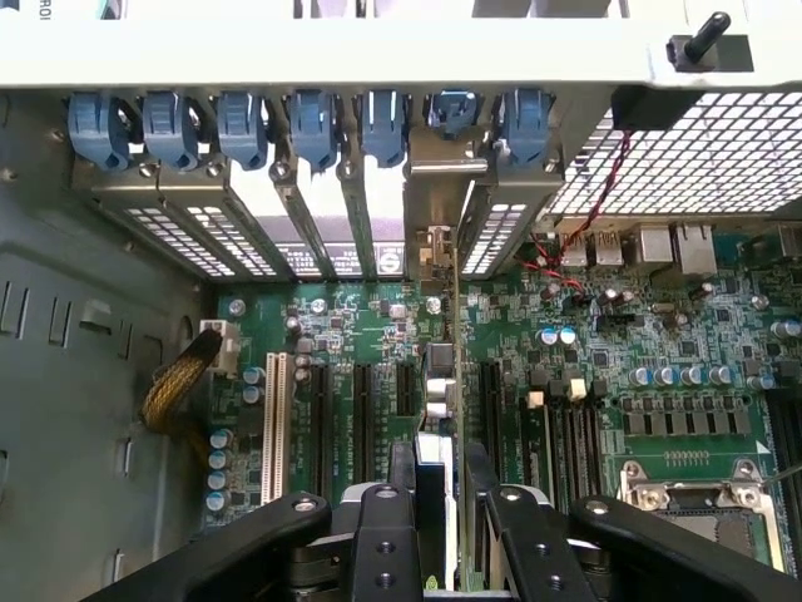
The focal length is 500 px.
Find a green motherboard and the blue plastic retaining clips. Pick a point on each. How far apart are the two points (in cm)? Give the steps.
Green motherboard: at (702, 314), depth ≈ 25.3 cm
Blue plastic retaining clips: at (238, 124), depth ≈ 13.6 cm
Gap in the image plane ≈ 20.8 cm
Depth gap = 25.3 - 13.6 = 11.7 cm
Total distance = √(gap in the image plane² + depth gap²) = √(20.8² + 11.7²) = 23.9 cm
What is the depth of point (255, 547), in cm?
8.7
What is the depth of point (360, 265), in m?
0.231
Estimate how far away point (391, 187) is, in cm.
15.8
